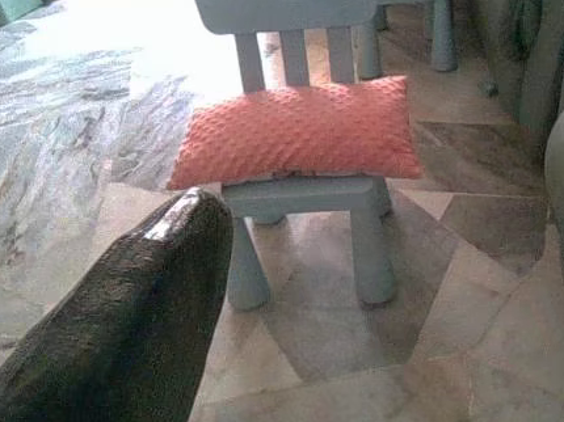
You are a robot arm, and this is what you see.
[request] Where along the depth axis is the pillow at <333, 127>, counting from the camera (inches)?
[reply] About 35.4 in
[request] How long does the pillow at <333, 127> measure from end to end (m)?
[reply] About 0.398 m
